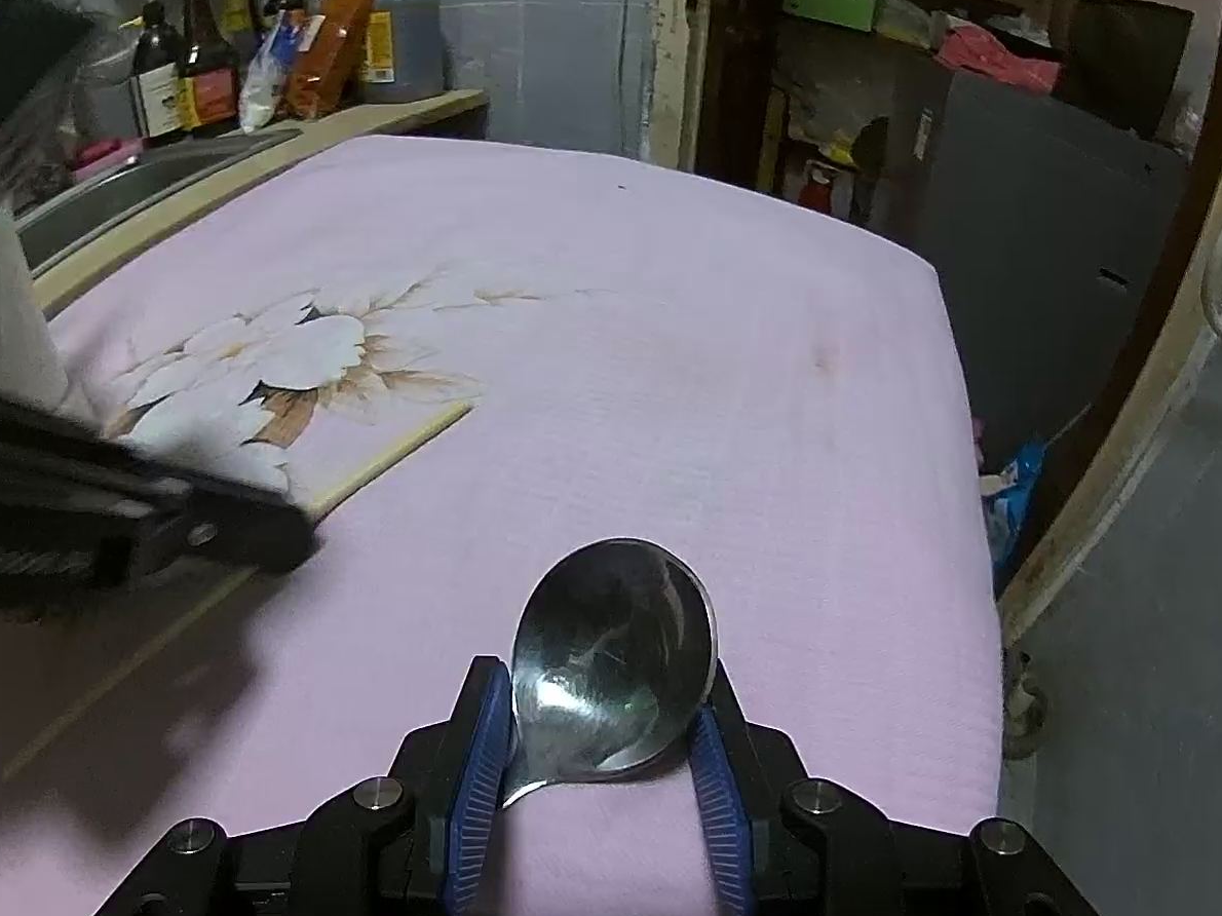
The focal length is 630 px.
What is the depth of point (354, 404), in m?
0.206
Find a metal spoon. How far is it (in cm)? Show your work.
Position in the image: (613, 646)
Opposite edges: (605, 780), (623, 539)
Size in pixels = √((623 - 605)² + (780 - 539)²) = 242 px
Physical size ≈ 4.6 cm
Distance = focal length · physical size / size in pixels = 630 · 4.6 / 242 = 12.0 cm
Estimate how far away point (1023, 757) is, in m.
0.792
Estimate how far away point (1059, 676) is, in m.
0.780
